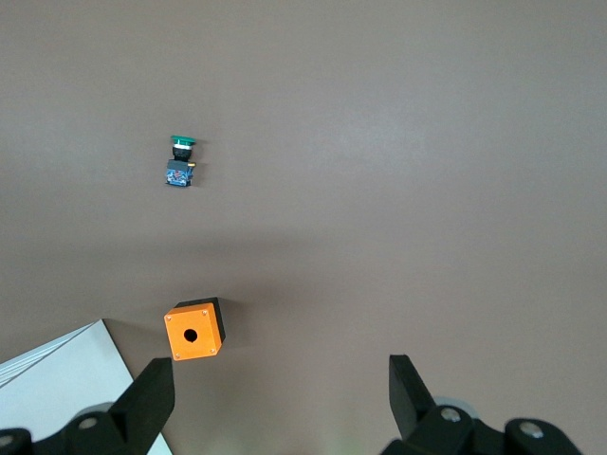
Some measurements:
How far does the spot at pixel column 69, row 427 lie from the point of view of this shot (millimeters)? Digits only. 101
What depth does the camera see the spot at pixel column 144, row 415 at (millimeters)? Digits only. 123
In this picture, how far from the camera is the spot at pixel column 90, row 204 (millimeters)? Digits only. 619
